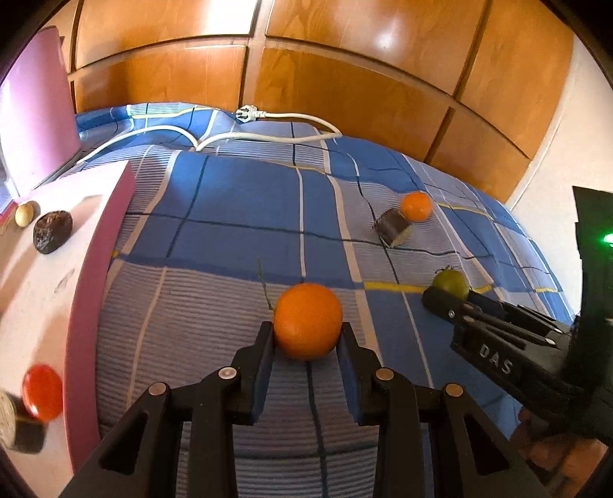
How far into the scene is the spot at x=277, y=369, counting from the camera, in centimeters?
Approximately 11.4 centimeters
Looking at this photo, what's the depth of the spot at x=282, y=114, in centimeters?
Approximately 31.5 centimeters
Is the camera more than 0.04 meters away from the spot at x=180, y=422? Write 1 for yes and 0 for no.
1
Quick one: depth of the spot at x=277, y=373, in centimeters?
Approximately 11.2 centimeters
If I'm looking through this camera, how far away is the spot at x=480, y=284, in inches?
Approximately 7.9 inches
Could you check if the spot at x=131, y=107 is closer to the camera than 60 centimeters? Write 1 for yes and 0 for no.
1
